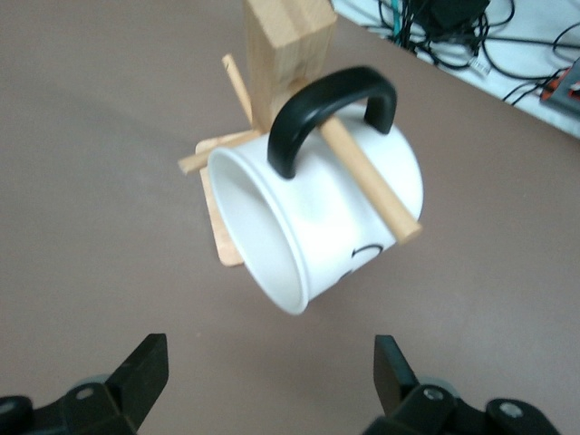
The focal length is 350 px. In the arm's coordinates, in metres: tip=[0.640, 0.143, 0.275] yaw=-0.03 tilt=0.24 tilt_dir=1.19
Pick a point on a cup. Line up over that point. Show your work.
Cup: pixel (303, 226)
Spot straight below the gripper: (266, 302)
Gap right in the picture ≈ 0.013 m
Gap up in the picture ≈ 0.057 m
Picture right, in the arm's axes = (cos(yaw), sin(yaw)) = (cos(-0.03), sin(-0.03)) = (1.000, -0.030)
Picture up, in the arm's axes = (-sin(yaw), cos(yaw)) = (0.030, 1.000)
Move = gap right × picture right + gap up × picture up = 0.013 × (1.000, -0.030) + 0.057 × (0.030, 1.000) = (0.015, 0.057) m
New position = tip + move = (0.640, 0.143) + (0.015, 0.057) = (0.655, 0.200) m
Distance to move = √(0.015² + 0.057²) = 0.059 m
Lined up already (within 0.02 m)? 0.059 ≥ 0.02, so no
